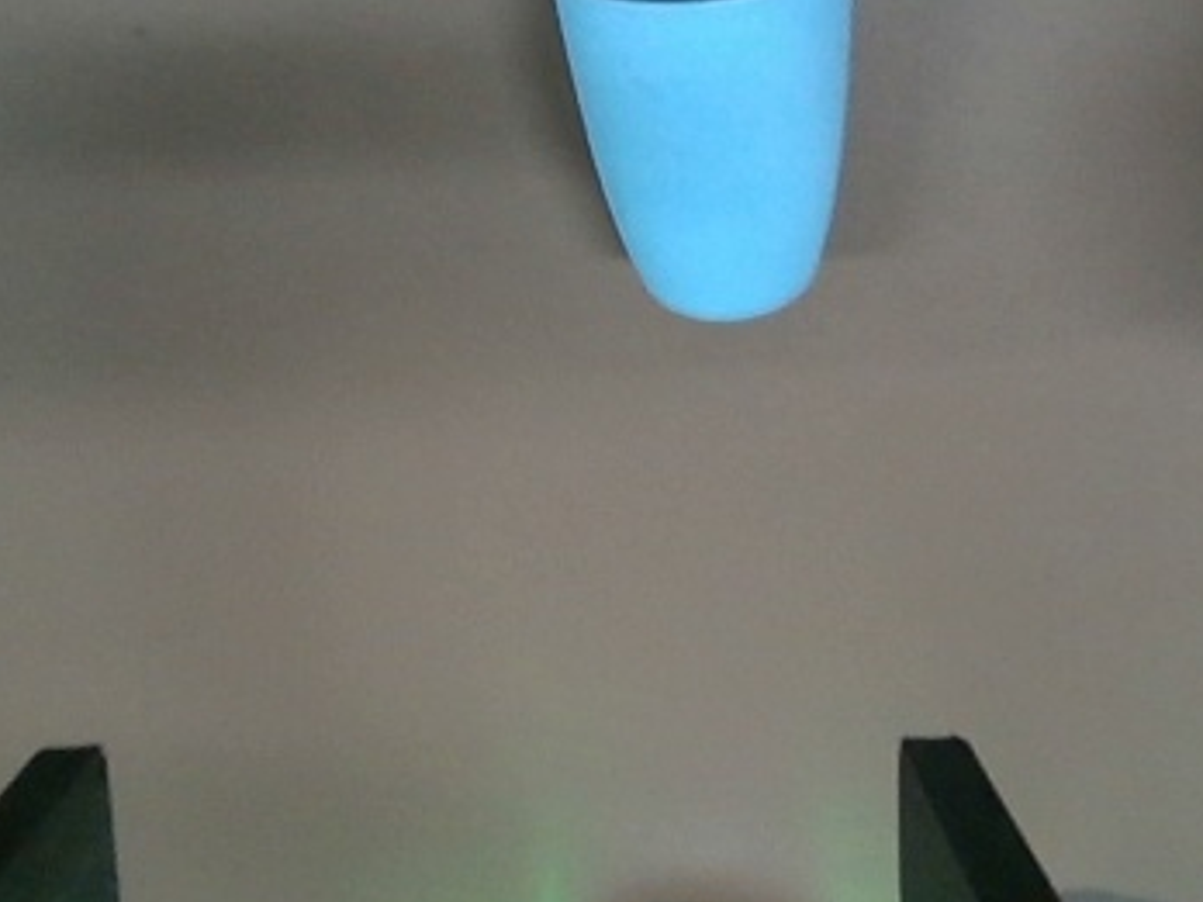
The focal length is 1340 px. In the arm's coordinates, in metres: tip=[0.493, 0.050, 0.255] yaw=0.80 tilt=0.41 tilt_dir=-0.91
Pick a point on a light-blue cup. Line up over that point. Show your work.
Light-blue cup: at (762, 60)
Spot straight below the gripper: (591, 90)
Gap right in the image ≈ 0.043 m
Gap up in the image ≈ 0.015 m
Image right, in the arm's axes = (cos(yaw), sin(yaw)) = (cos(0.80), sin(0.80)) = (0.697, 0.717)
Image up, in the arm's axes = (-sin(yaw), cos(yaw)) = (-0.717, 0.697)
Move = gap right × image right + gap up × image up = 0.043 × (0.697, 0.717) + 0.015 × (-0.717, 0.697) = (0.019, 0.041) m
Target = tip + move = (0.493, 0.050) + (0.019, 0.041) = (0.512, 0.091) m
Distance to move = √(0.019² + 0.041²) = 0.045 m
Already lined up (within 0.02 m)? 0.045 ≥ 0.02, so no
